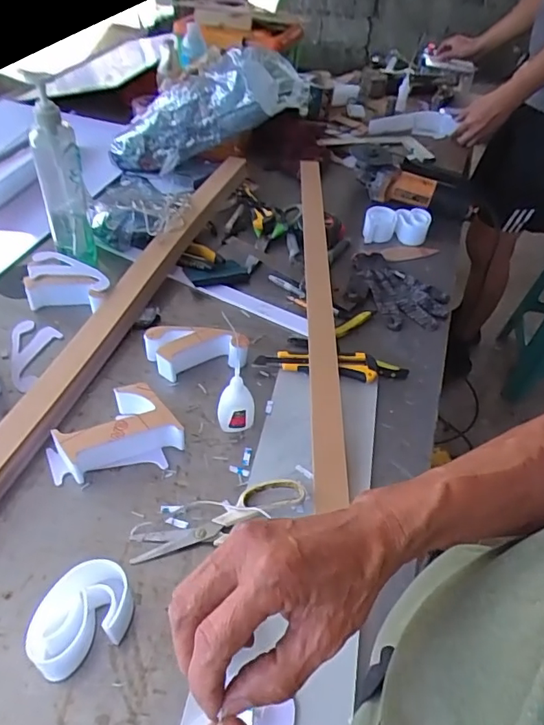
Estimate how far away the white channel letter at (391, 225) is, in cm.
98.7
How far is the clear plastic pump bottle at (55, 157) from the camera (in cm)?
75.8
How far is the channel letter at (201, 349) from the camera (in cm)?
70.7
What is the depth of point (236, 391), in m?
0.592
